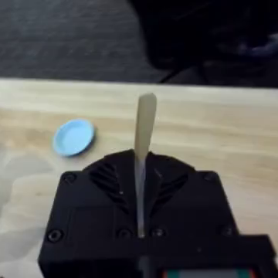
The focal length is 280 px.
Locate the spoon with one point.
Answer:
[144, 146]

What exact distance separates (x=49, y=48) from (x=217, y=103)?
2145 millimetres

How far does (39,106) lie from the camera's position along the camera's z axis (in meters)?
0.610

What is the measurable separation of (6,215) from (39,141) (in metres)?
0.149

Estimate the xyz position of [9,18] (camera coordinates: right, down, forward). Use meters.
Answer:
(-1.291, -1.208, 2.791)

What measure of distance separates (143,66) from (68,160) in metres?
1.503

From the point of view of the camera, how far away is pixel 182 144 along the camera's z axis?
46.6 centimetres

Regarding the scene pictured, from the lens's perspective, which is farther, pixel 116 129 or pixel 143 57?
pixel 143 57

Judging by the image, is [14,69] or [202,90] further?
[14,69]

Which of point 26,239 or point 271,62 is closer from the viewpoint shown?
point 26,239

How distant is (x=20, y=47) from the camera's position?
8.018ft

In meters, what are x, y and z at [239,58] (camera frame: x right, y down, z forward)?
(0.600, -0.483, 1.681)

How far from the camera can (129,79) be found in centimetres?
186.8

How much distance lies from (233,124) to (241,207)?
0.140 m

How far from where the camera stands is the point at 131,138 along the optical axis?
0.500 metres

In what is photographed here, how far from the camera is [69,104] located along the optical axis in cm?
58.9

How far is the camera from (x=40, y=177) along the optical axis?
0.504 m

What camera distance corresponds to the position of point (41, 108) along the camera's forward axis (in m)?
0.604
